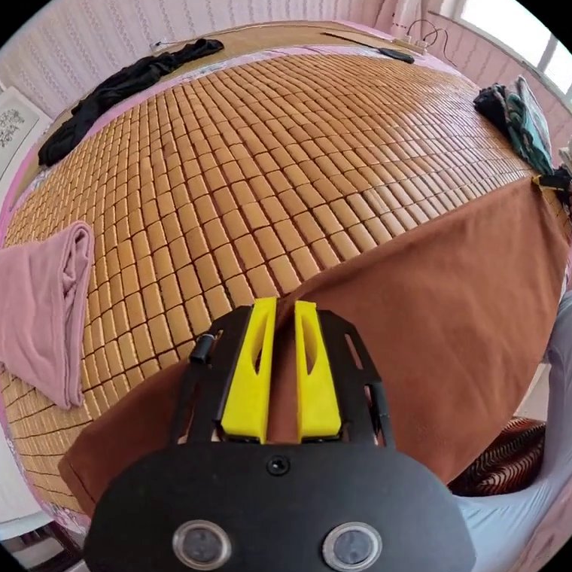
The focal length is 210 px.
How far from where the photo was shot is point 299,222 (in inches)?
9.84

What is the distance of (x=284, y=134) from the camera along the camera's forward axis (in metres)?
0.304

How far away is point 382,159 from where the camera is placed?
0.292 meters

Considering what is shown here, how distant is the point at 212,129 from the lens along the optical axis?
0.310 m

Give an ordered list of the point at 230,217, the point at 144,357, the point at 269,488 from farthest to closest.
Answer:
the point at 230,217, the point at 144,357, the point at 269,488

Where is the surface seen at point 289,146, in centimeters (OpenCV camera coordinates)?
(0.5, -21.9, 29.4)

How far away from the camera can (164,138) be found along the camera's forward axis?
31.2cm

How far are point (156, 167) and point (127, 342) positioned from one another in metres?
0.282

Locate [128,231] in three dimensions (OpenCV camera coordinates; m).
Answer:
(-0.229, -0.083, 0.254)

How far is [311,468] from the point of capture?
0.042m

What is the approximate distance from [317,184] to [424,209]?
16.2cm

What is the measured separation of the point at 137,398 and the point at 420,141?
0.590 metres

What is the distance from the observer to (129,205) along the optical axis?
0.879 feet

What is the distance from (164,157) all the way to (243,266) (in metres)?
0.266

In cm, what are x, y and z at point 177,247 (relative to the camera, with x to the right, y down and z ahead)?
(-13.6, -4.9, 24.5)

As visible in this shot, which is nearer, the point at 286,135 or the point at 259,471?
the point at 259,471

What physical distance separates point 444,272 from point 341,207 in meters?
0.154

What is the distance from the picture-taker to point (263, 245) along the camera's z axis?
240mm

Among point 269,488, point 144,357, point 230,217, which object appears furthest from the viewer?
point 230,217

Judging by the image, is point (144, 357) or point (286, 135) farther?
point (286, 135)

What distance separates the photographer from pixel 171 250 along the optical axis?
0.802 ft

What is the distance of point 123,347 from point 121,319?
0.117 feet

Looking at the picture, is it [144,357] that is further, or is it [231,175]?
[231,175]
